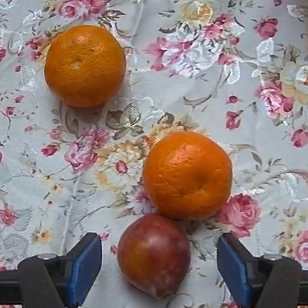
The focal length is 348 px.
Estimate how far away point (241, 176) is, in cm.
18.9
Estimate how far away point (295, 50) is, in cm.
20.2
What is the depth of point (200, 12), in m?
0.200
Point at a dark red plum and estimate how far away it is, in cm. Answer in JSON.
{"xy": [154, 255], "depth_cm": 15.2}
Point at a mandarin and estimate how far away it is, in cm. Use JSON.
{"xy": [187, 174], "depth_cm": 15.5}
